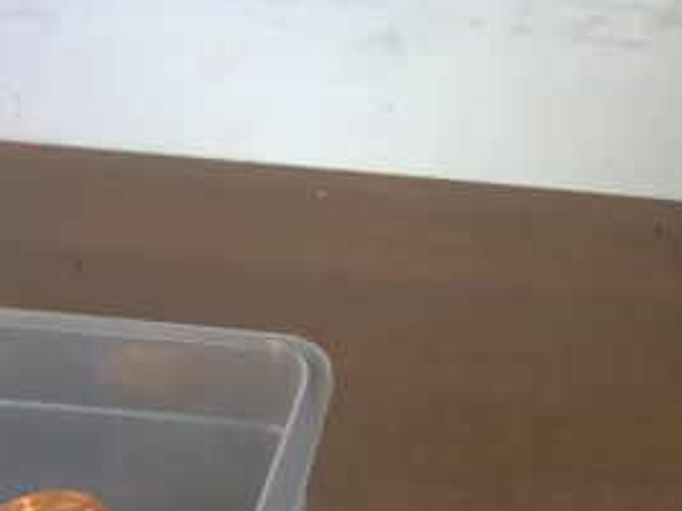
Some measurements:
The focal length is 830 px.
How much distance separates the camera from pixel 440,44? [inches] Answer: 22.9 inches.
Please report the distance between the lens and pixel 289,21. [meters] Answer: 0.595 meters.
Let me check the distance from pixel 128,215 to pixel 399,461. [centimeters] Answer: 28.6 centimeters.
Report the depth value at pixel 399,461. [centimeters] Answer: 36.1 centimeters.
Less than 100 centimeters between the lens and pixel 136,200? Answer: Yes.
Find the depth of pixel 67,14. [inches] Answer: 24.6 inches.
